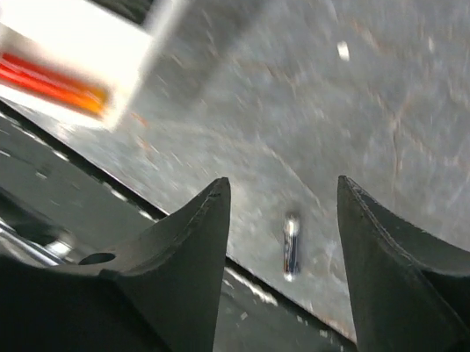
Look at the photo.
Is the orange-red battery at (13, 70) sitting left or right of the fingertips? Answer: left
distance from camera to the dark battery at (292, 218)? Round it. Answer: 25 centimetres
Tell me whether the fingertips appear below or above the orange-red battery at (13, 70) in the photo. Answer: below
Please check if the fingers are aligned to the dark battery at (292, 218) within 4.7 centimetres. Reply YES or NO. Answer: NO
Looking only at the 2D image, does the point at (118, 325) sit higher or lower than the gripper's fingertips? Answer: lower
